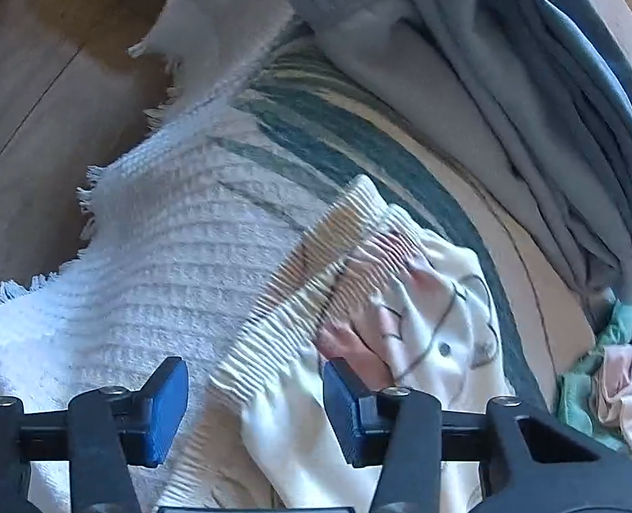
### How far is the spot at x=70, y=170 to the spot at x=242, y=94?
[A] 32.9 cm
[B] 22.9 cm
A

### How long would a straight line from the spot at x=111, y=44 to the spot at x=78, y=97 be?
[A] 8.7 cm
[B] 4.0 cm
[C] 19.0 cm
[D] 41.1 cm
A

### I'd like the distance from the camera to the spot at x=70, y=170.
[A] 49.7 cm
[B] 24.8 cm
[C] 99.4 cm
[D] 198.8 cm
A

